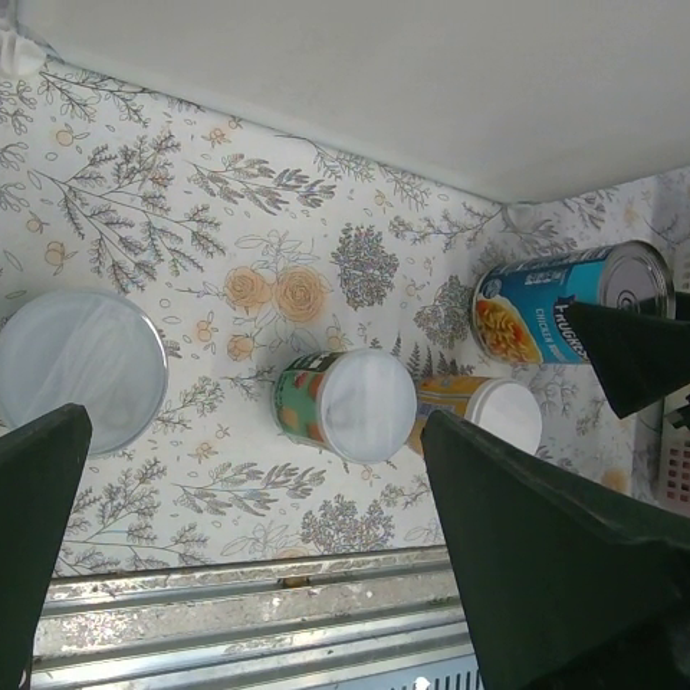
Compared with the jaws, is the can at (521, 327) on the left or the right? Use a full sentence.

In the photo, the can at (521, 327) is found to the right of the gripper.

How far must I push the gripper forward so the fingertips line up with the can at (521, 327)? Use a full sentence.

In the gripper's forward direction, the gap from the tips to the can at (521, 327) measures 19.3 cm.

